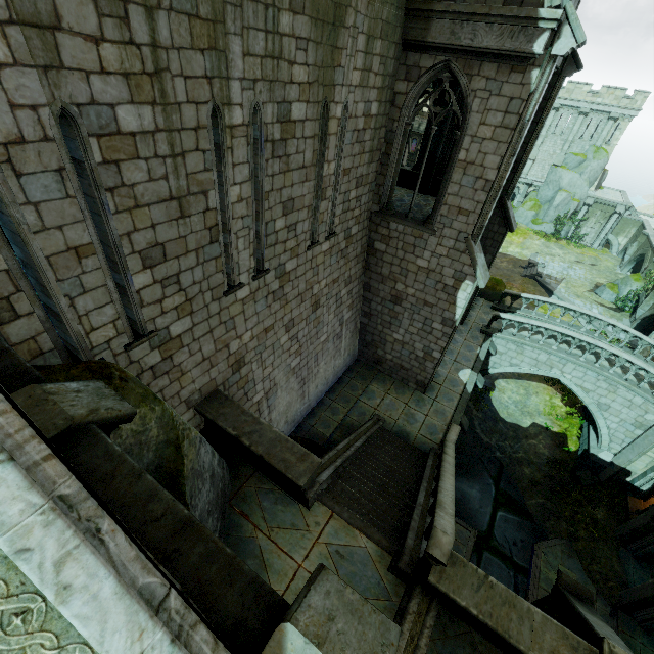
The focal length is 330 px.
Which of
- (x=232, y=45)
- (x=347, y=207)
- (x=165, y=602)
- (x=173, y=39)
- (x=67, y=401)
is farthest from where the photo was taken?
(x=347, y=207)

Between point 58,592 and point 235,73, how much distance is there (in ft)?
21.6

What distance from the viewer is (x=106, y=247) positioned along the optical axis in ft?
16.4

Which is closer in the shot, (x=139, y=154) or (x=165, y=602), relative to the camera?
(x=165, y=602)

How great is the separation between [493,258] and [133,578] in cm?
1869

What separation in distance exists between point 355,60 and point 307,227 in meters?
3.97

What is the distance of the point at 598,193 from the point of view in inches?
1731

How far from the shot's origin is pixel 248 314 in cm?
831

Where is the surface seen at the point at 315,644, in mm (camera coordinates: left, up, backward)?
(65, -1758, -1812)

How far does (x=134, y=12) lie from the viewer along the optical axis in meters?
3.91

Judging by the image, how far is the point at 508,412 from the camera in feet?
75.2

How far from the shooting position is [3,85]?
3285 millimetres

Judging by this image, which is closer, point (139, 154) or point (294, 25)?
point (139, 154)

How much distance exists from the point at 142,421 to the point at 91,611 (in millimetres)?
3510

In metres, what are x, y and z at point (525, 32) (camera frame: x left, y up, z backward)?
(-4.64, 6.88, -7.63)

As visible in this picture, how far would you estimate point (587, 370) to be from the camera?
17.2m

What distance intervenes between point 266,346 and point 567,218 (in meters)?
50.0

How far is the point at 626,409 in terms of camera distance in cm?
1708

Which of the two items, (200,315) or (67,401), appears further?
(200,315)

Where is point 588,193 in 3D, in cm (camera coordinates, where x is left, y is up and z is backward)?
(-3381, 1727, -4234)

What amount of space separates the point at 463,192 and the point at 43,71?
32.9 feet

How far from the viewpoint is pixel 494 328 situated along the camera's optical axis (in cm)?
1931

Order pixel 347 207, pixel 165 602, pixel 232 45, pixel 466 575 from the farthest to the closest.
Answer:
pixel 347 207 → pixel 466 575 → pixel 232 45 → pixel 165 602
